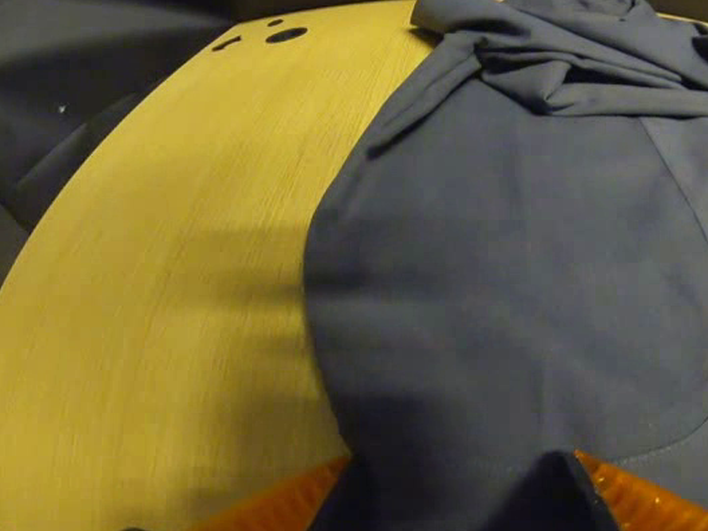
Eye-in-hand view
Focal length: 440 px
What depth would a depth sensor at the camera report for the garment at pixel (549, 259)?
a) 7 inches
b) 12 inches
a

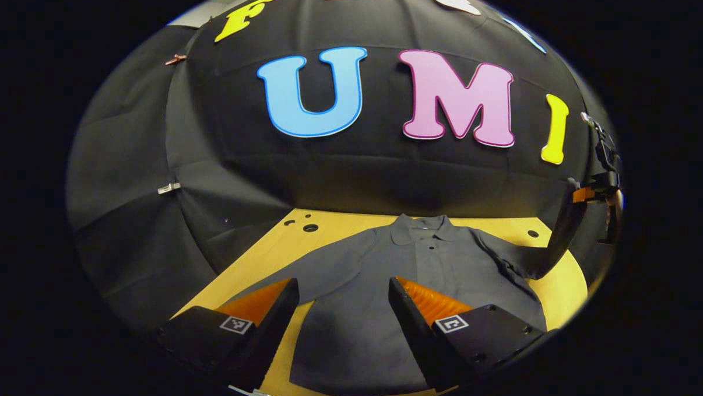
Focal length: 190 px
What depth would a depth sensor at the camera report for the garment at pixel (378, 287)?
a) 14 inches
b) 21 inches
a

